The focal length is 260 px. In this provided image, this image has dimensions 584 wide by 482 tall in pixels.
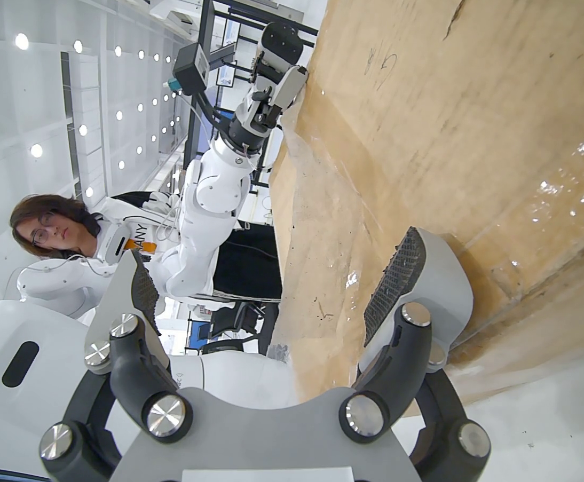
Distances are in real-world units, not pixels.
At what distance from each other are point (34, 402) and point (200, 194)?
0.361 metres

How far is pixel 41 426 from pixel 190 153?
1.256 metres

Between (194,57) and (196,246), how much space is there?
345mm

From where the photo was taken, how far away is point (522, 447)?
6.73 inches

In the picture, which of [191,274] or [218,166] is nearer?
[218,166]

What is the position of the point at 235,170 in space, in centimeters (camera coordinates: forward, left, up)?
(39.6, 9.2, 10.7)

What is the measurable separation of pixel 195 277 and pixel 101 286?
0.647ft

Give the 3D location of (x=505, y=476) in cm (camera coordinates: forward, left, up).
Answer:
(17.6, -16.4, -18.1)

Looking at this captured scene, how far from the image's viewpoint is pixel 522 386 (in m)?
0.180

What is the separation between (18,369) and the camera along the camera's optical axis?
30.9cm

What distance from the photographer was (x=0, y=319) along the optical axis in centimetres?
34.0

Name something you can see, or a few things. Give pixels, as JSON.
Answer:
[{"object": "cardboard", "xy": [436, 130]}]

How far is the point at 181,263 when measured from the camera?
0.580 m

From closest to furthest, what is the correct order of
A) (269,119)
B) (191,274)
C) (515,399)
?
(515,399), (269,119), (191,274)

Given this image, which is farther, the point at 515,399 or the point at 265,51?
the point at 265,51

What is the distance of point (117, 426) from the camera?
1.079 ft

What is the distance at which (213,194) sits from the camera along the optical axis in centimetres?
42.6

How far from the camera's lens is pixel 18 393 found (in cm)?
29.2
